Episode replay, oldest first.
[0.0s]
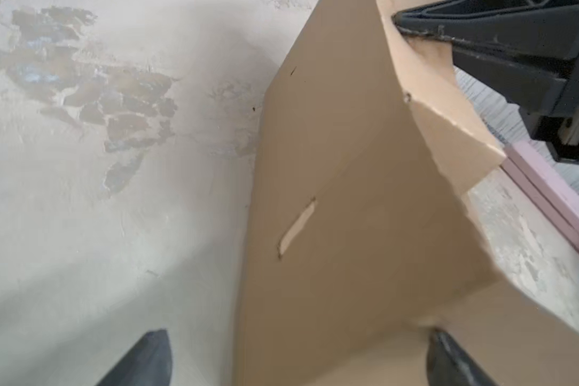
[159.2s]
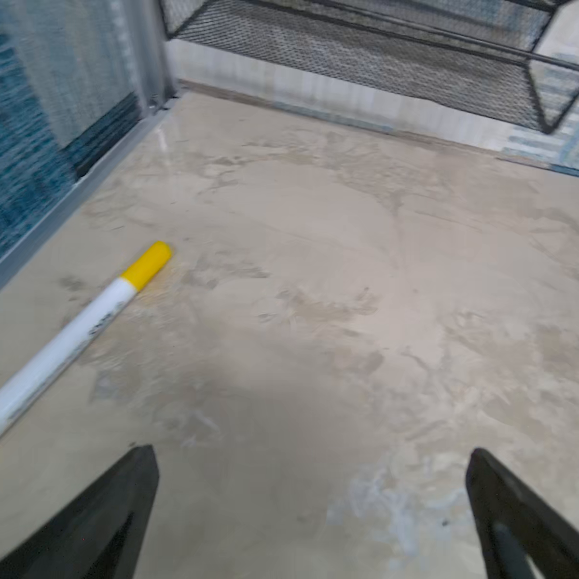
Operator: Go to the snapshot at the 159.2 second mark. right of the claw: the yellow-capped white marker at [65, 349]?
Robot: no
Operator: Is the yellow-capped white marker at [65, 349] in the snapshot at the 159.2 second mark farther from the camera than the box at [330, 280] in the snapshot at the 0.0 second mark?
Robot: yes
